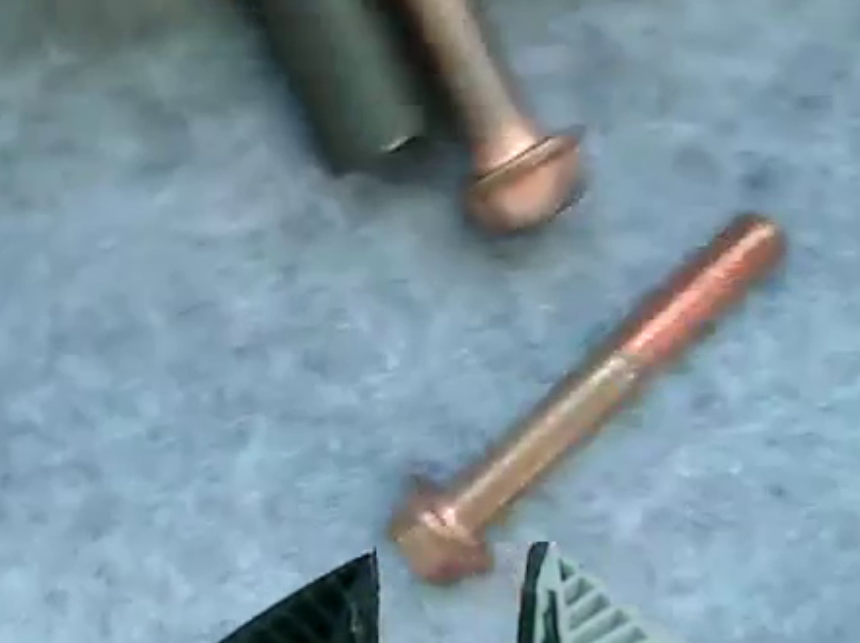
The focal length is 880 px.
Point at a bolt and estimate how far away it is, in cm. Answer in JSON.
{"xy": [582, 398], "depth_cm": 13.7}
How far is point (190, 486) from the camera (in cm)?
14.7
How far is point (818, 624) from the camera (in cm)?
15.4
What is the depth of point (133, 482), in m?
0.147
